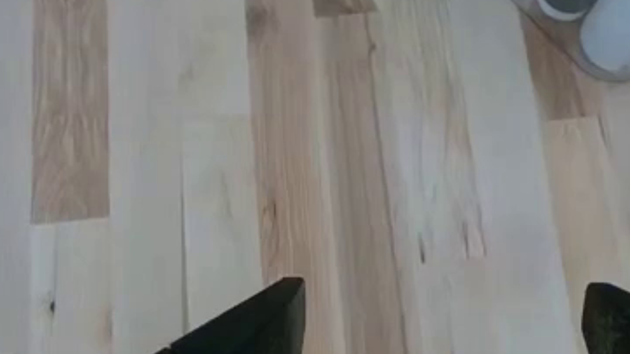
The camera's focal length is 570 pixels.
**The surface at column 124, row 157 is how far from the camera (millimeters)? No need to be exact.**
362

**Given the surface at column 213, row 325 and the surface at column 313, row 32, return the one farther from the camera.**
surface at column 313, row 32

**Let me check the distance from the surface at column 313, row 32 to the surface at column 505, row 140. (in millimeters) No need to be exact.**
139

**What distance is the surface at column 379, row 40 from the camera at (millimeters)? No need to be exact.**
362

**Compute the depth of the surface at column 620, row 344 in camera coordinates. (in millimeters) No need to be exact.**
85

